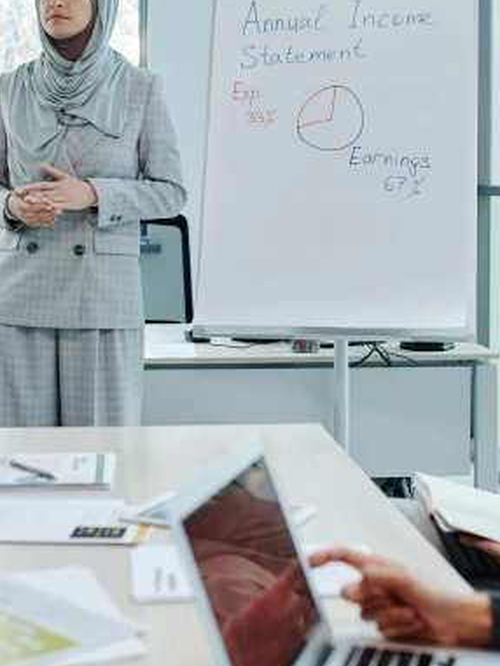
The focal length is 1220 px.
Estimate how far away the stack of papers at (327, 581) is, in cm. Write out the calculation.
Opposite edges: (130, 573), (358, 573)
Actual span ≈ 27.3 cm
Span in pixels = 358 − 130 = 228 px
Distance from the camera = focal length × actual span / span in pixels = 1220 × 27.3 / 228 = 146.1 cm
